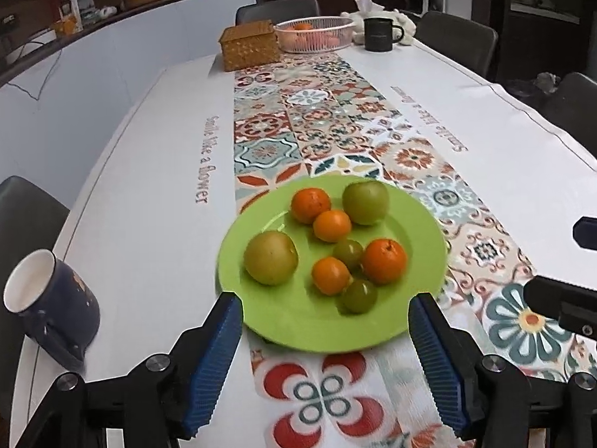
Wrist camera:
Question: If a scanner swept across the photo starting from its left edge, which would it reach first, the black mug at (378, 28) or the blue mug at (51, 299)?
a) the blue mug
b) the black mug
Answer: a

Question: Hauling the big orange at (384, 257) over to the blue mug at (51, 299), which side of the big orange at (384, 257) is the trailing side, left or right?
a) left
b) right
Answer: b

Question: If you rotated this photo by 180 degrees, would the black mug at (378, 28) be the lower of the two, compared with the blue mug at (51, 299)?
a) no
b) yes
Answer: b

Question: If the rule is 'grab the black mug at (378, 28) unless it is farther from the camera than the big orange at (384, 257)', should the black mug at (378, 28) be grabbed?
a) no
b) yes
Answer: a

